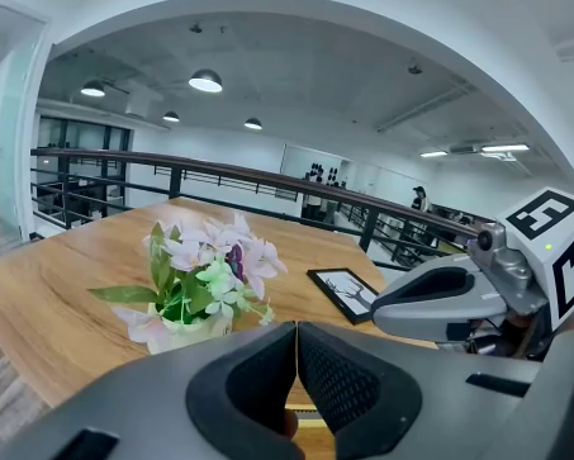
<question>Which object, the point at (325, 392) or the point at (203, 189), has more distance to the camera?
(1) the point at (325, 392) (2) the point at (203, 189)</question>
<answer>(2)</answer>
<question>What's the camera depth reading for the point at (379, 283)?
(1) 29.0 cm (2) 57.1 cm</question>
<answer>(2)</answer>
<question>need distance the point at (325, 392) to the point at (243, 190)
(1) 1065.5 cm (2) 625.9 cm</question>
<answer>(2)</answer>
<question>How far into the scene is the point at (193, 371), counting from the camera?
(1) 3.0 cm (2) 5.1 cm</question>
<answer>(2)</answer>
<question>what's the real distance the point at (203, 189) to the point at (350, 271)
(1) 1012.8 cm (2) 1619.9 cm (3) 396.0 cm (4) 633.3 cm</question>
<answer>(4)</answer>
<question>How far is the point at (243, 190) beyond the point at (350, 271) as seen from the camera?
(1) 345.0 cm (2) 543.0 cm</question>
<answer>(2)</answer>
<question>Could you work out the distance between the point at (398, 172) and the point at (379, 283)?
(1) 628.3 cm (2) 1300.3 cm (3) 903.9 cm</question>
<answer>(1)</answer>
